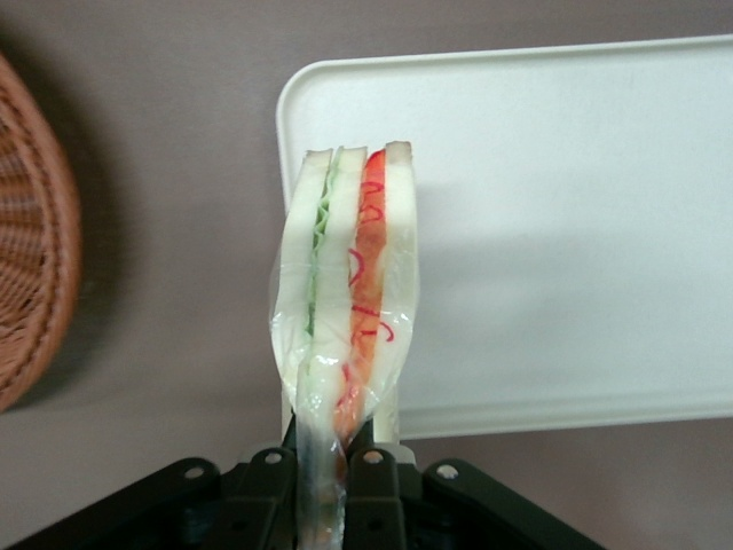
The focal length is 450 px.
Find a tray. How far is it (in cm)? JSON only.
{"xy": [574, 166], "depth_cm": 29.8}
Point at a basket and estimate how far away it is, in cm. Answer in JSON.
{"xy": [41, 315], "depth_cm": 26.2}
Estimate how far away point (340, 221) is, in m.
0.168
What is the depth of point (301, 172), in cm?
19.1
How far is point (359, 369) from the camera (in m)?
0.134
